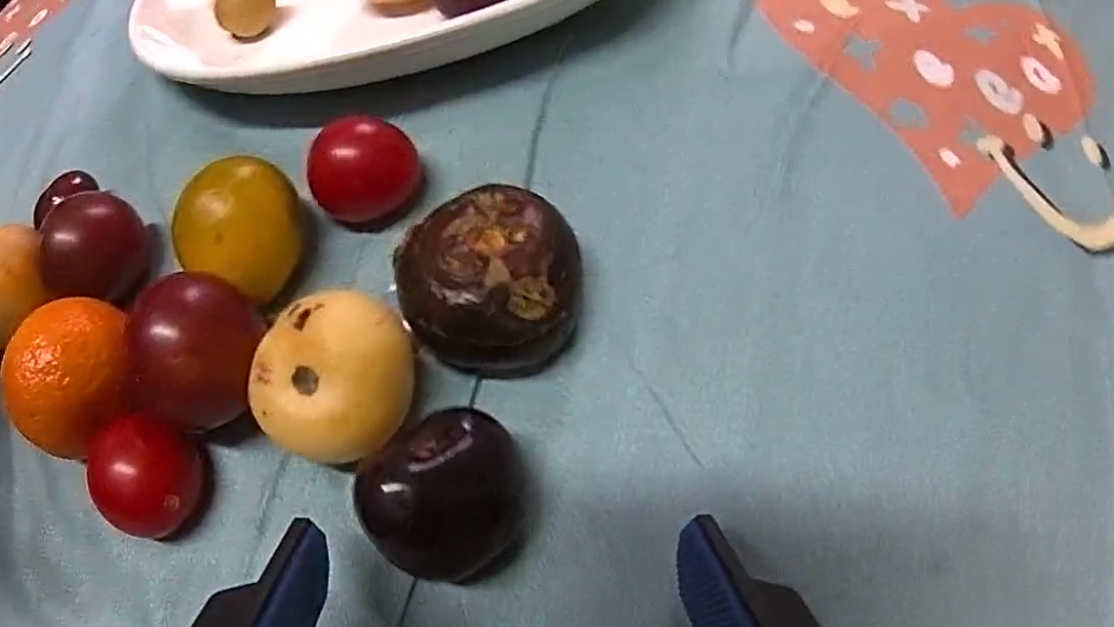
Width-wise, the dark cherry at pixel (438, 495) comes in at 1.3 inches.
Relative to the camera, the dark cherry at pixel (438, 495) sits at a depth of 4.5 inches.
Along the camera's viewing axis, the white oval plate is 6.4 inches out.
The orange at pixel (67, 351) lies at roughly 5.2 inches from the camera.
From where the picture was taken, the red tomato at pixel (147, 472) is about 5.2 inches away.
